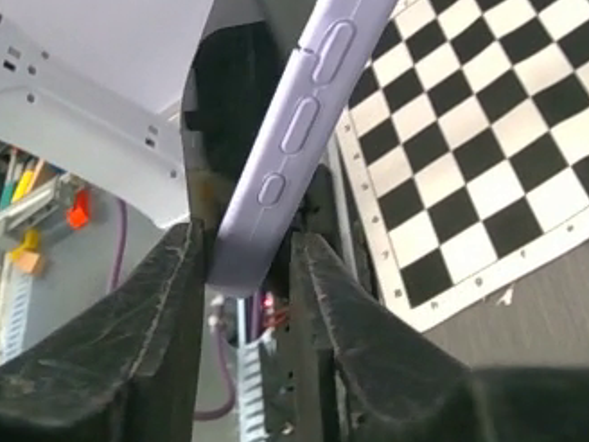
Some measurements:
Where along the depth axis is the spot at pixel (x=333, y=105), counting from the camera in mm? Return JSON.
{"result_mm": 123}

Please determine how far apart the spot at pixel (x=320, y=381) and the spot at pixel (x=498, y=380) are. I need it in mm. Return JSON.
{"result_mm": 46}

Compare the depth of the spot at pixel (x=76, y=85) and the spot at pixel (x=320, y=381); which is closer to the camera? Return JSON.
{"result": "spot at pixel (x=320, y=381)"}

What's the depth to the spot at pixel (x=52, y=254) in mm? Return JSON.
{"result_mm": 973}

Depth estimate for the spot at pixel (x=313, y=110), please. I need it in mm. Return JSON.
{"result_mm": 123}

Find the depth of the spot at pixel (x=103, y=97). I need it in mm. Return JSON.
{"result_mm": 499}

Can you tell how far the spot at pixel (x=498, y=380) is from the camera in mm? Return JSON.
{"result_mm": 35}

